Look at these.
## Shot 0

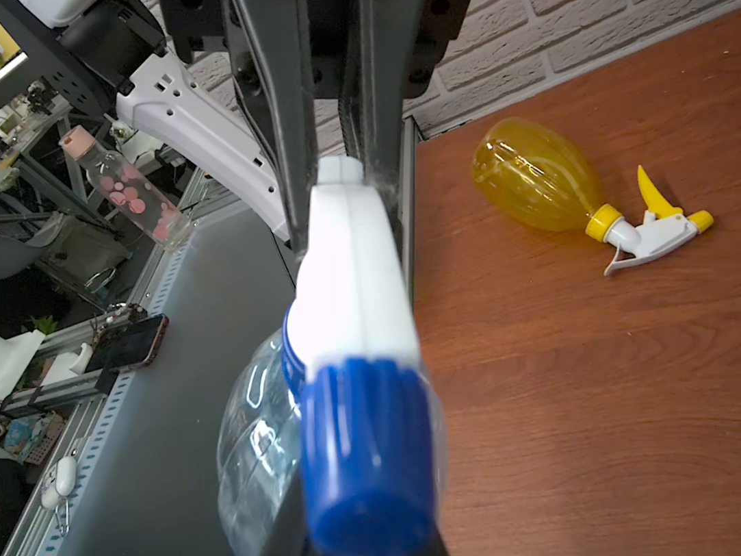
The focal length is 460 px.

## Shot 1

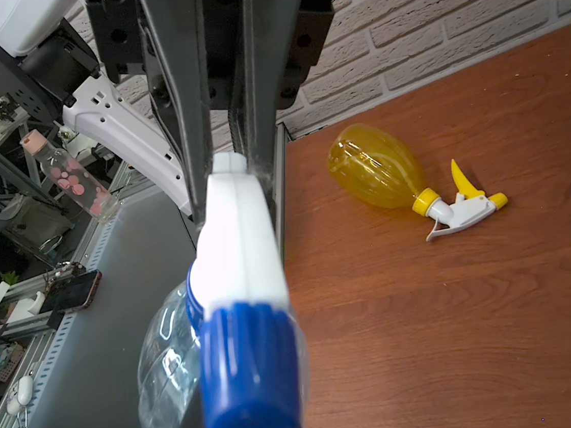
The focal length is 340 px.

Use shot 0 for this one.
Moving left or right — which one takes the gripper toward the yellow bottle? right
